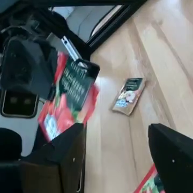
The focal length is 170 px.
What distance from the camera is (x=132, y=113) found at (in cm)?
30.2

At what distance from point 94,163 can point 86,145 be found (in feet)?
0.168

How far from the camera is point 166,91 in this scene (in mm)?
268

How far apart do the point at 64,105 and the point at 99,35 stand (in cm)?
49.5

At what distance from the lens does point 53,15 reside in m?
0.519

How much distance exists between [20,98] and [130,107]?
7.02 inches

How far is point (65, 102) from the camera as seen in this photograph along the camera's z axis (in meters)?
0.138

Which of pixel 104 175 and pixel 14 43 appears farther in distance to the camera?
pixel 104 175

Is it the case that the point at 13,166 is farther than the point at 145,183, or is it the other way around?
the point at 145,183

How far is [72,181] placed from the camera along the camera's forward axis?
0.255 feet

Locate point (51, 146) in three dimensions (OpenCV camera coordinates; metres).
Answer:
(-0.019, 0.020, 0.072)

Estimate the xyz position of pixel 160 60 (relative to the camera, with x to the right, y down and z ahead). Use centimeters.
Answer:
(11.6, -6.6, 31.5)

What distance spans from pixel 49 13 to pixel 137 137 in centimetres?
43.6

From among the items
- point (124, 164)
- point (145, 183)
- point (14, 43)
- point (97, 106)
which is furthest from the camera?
point (97, 106)

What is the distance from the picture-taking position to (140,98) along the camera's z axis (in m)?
0.304

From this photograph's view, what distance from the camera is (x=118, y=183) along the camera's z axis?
24.8 centimetres

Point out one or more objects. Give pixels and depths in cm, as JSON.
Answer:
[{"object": "red square tea sachet", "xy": [68, 96], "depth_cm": 13.6}]

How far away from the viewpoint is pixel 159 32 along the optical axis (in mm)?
360
